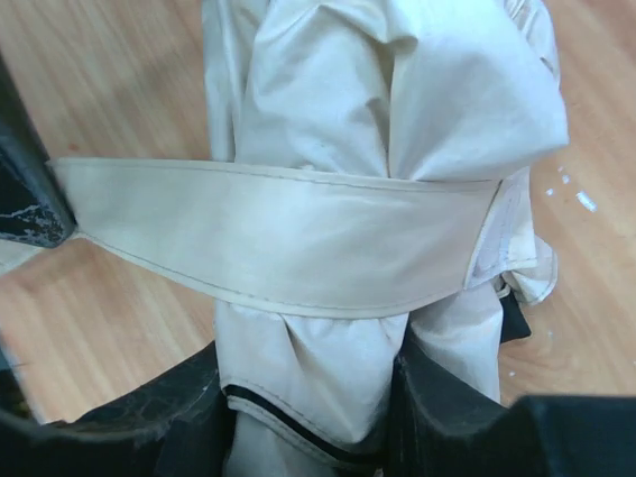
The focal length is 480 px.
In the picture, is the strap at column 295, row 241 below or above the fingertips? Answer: above
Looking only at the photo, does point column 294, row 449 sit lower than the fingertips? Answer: yes
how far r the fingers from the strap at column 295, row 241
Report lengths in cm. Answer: 6
